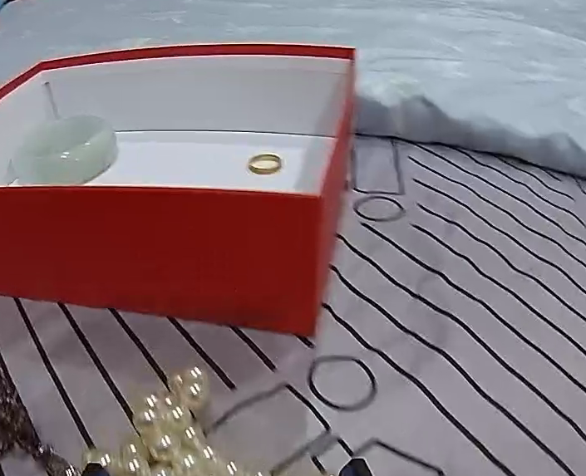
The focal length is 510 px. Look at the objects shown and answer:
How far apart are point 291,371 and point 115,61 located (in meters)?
0.257

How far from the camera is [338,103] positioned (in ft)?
1.076

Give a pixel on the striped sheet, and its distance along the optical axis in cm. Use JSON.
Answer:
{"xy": [514, 372], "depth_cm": 18.9}

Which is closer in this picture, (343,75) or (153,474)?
(153,474)

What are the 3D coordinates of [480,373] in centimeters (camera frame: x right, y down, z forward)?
(7.5, 5.0, 18.9)

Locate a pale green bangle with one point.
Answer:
[62, 148]

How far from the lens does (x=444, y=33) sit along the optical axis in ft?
1.501

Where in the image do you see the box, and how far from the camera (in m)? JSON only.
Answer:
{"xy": [123, 256], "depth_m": 0.194}

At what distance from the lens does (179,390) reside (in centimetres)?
16.1

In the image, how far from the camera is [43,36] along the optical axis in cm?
49.9

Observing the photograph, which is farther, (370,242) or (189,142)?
(189,142)

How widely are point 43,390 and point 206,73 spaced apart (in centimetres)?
23.1

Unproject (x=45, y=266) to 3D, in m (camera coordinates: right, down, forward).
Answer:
(-0.107, 0.009, 0.206)

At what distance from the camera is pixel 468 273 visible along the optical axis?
23.5cm

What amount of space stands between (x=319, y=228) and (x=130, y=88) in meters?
0.235

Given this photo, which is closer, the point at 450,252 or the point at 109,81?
the point at 450,252

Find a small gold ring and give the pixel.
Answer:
[264, 162]

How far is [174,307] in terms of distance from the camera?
0.208 m

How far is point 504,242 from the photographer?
0.837 feet

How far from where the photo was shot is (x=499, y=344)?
201mm
